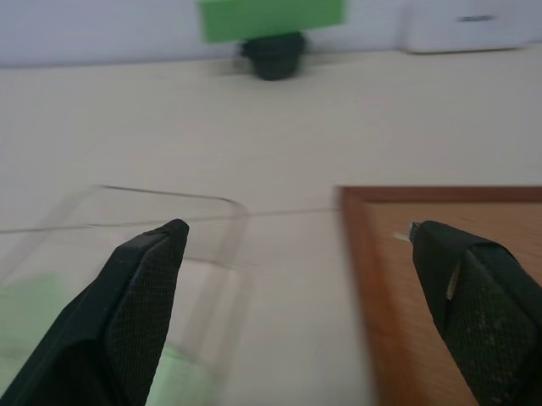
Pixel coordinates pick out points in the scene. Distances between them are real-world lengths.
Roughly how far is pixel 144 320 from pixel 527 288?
0.248 feet

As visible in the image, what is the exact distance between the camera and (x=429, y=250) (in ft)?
0.286

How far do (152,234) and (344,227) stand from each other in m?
0.164

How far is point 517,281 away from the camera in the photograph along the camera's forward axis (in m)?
0.063

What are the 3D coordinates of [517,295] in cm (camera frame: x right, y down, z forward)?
(4.5, 1.6, 6.0)

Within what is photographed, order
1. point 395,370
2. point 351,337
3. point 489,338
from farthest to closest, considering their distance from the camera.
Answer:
1. point 351,337
2. point 395,370
3. point 489,338

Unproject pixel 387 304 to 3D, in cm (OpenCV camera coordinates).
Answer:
(6.2, 5.2, 17.6)

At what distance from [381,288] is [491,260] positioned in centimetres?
12.1

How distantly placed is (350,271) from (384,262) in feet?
0.068

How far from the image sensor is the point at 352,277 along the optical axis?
19.4 centimetres

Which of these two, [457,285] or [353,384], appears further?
[353,384]

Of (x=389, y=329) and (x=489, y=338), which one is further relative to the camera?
(x=389, y=329)

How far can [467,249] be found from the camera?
73 mm

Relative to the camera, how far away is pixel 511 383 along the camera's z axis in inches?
2.37

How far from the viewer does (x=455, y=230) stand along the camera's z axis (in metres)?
0.085

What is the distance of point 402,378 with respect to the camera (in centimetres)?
14.6

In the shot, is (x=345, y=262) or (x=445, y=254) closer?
(x=445, y=254)

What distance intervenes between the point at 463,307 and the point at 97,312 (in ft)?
0.245

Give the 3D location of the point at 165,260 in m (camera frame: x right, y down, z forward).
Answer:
(-0.026, 0.014, 0.083)

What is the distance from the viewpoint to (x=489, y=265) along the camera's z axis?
6.8 centimetres

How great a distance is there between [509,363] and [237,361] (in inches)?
5.15

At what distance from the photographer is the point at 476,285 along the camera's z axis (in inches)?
2.71

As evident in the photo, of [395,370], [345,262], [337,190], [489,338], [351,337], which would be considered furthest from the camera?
[337,190]
